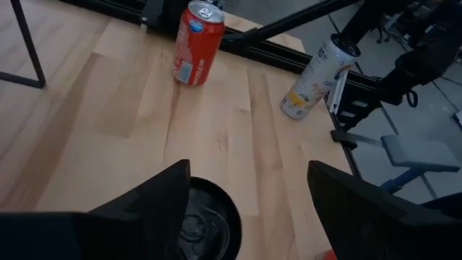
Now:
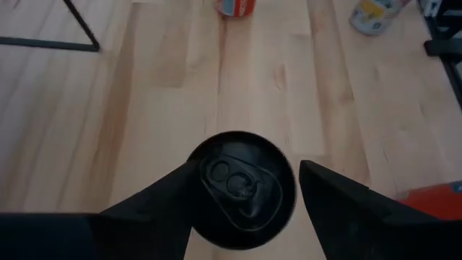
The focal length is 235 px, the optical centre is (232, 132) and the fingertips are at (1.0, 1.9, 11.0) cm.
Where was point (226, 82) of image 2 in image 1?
[173, 139]
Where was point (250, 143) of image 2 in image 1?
[201, 190]
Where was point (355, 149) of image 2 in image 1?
[283, 212]
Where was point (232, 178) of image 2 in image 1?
[187, 218]
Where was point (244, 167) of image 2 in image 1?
[200, 207]
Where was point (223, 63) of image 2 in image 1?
[172, 122]
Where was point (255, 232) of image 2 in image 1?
out of view
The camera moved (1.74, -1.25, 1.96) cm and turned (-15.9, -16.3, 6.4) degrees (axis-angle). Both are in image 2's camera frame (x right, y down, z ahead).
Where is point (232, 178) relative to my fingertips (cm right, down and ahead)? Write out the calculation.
Same point in image 1: (187, 218)
Lens distortion: small
Corrected for the turn = (187, 218) rotated by (15.9, 16.3, -6.4) degrees = (261, 149)
Shift in x = 261 − 232 = 29 px
Pixels from centre = 261 − 232 = 29 px
Depth = (focal length × move right − pixels from centre × move ahead) / shift = (235 × 1.74 − 29 × 1.96) / 29 = (408.9 − 56.84) / 29 = 352.06 / 29 = 12.1 cm
Right of the camera = (x − centre x) × depth / focal length = (232 − 232) × 12.1 / 235 = 0.0 cm
Down from the camera = (y − centre y) × depth / focal length = (178 − 132) × 12.1 / 235 = 2.4 cm
Offset = (right, down, depth) − fingertips = (0.0, 2.4, 12.1) − (1.0, 1.9, 11.0) = (-1.0, 0.5, 1.1) cm
Between the fingers? maybe
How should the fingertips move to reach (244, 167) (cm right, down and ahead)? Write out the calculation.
Same point in image 1: (200, 207)
Lens distortion: small
Corrected for the turn = (200, 207) rotated by (15.9, 16.3, -6.4) degrees = (272, 139)
Shift in x = 272 − 244 = 28 px
Pixels from centre = 272 − 232 = 40 px
Depth = (focal length × move right − pixels from centre × move ahead) / shift = (235 × 1.74 − 40 × 1.96) / 28 = (408.9 − 78.4) / 28 = 330.5 / 28 = 11.8 cm
Right of the camera = (x − centre x) × depth / focal length = (244 − 232) × 11.8 / 235 = 0.6 cm
Down from the camera = (y − centre y) × depth / focal length = (167 − 132) × 11.8 / 235 = 1.8 cm
Offset = (right, down, depth) − fingertips = (0.6, 1.8, 11.8) − (1.0, 1.9, 11.0) = (-0.4, -0.1, 0.8) cm
Between the fingers? maybe
